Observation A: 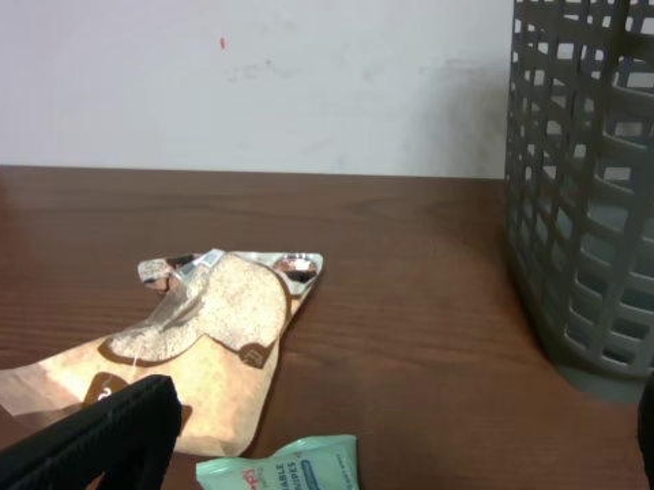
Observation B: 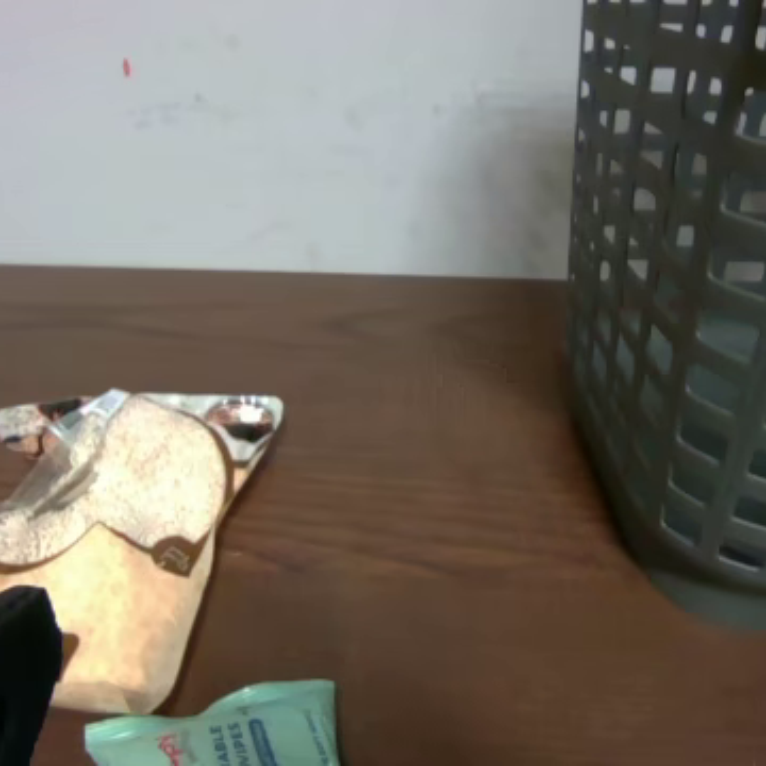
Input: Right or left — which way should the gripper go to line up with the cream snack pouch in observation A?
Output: Left
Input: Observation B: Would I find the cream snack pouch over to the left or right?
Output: Left
